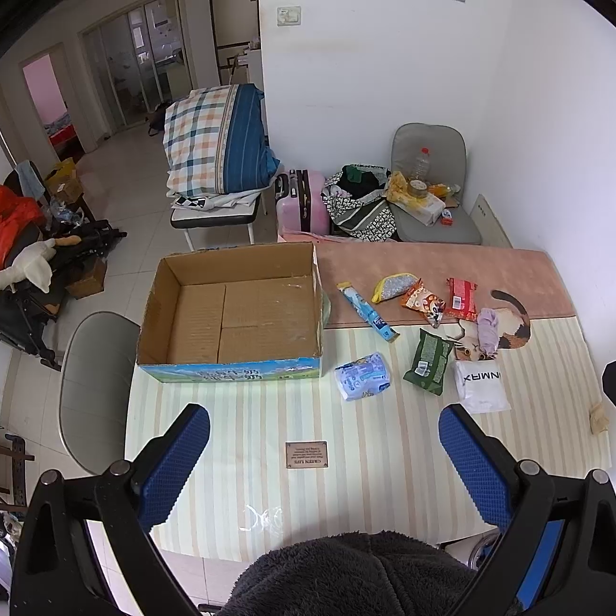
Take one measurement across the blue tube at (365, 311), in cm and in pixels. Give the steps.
True size ≈ 17.2 cm
Opposite edges: (338, 284), (394, 340)
Size in pixels = √((394 - 338)² + (340 - 284)²) = 79 px
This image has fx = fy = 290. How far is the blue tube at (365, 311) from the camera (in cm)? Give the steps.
Distance from the camera = focal length · true size / size in pixels = 290 · 17.2 / 79 = 63.1 cm
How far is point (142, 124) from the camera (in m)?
2.895
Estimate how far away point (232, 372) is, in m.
0.474
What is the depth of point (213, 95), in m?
0.982
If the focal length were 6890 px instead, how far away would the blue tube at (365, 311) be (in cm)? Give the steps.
Distance from the camera = focal length · true size / size in pixels = 6890 · 17.2 / 79 = 1500.1 cm
